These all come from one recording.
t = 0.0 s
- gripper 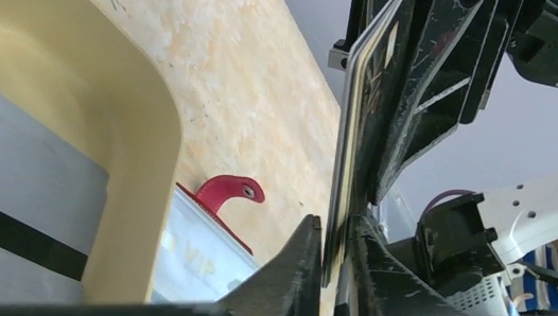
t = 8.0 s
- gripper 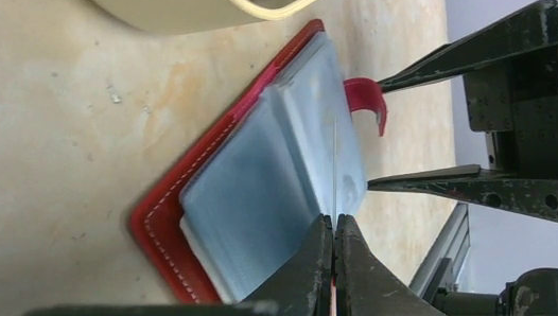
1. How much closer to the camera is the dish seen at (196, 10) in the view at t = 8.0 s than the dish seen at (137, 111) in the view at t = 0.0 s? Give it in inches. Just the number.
5.1
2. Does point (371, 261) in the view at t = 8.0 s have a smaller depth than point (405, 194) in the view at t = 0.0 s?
Yes.
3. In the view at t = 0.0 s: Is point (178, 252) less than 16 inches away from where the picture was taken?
Yes.
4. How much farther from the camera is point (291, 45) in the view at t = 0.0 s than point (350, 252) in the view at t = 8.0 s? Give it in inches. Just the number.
18.9
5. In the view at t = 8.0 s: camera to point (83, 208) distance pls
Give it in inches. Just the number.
4.9
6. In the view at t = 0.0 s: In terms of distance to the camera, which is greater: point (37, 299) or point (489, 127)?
point (489, 127)
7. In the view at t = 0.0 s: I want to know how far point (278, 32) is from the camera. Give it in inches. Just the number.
21.9
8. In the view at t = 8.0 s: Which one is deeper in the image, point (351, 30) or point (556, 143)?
point (351, 30)
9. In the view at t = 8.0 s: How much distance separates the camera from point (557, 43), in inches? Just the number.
7.9
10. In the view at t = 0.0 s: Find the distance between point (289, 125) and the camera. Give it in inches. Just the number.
19.2
